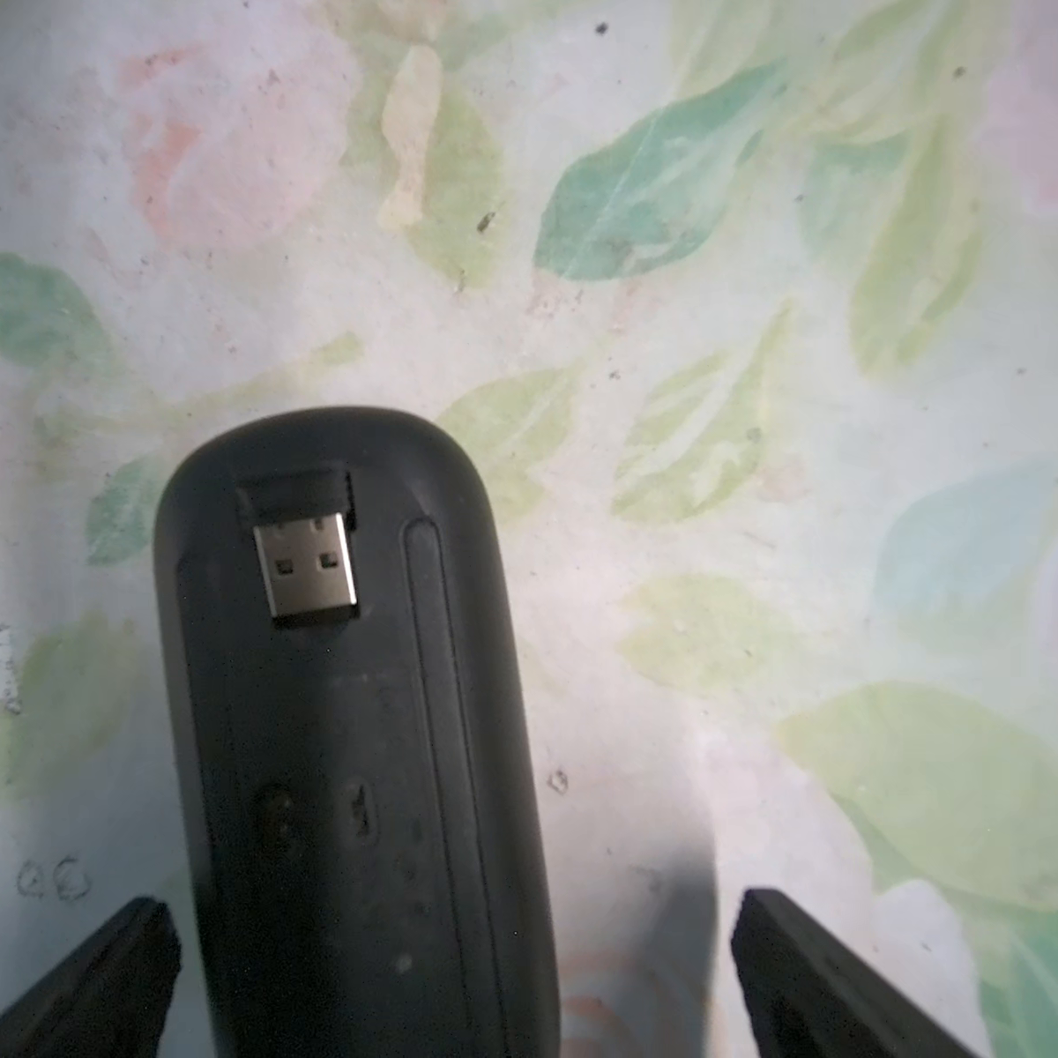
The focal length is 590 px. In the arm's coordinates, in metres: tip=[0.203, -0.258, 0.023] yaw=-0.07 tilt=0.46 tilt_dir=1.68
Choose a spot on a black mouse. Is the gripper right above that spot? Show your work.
Black mouse: at (362, 778)
Going straight down, the gripper lands at: (457, 901)
Gap right in the picture ≈ -0.012 m
Gap up in the picture ≈ 0.023 m
Picture right, in the arm's axes = (cos(yaw), sin(yaw)) = (cos(-0.07), sin(-0.07)) = (0.998, -0.070)
Picture up, in the arm's axes = (-sin(yaw), cos(yaw)) = (0.070, 0.998)
Move = gap right · picture right + gap up · picture up = -0.012 · (0.998, -0.070) + 0.023 · (0.070, 0.998) = (-0.010, 0.024) m
New position = tip + move = (0.203, -0.258) + (-0.010, 0.024) = (0.193, -0.234) m
Length of the move = √((-0.010)² + 0.024²) = 0.026 m
Lined up (within 0.02 m)? 0.026 ≥ 0.02, so no
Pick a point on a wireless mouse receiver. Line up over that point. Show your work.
Wireless mouse receiver: at (309, 568)
Going straight down, the gripper lands at: (457, 901)
Gap right in the picture ≈ -0.020 m
Gap up in the picture ≈ 0.051 m
Picture right, in the arm's axes = (cos(yaw), sin(yaw)) = (cos(-0.07), sin(-0.07)) = (0.998, -0.070)
Picture up, in the arm's axes = (-sin(yaw), cos(yaw)) = (0.070, 0.998)
Move = gap right · picture right + gap up · picture up = -0.020 · (0.998, -0.070) + 0.051 · (0.070, 0.998) = (-0.016, 0.052) m
New position = tip + move = (0.203, -0.258) + (-0.016, 0.052) = (0.187, -0.206) m
Length of the move = √((-0.016)² + 0.052²) = 0.054 m
Lined up already (within 0.02 m)? 0.054 ≥ 0.02, so no
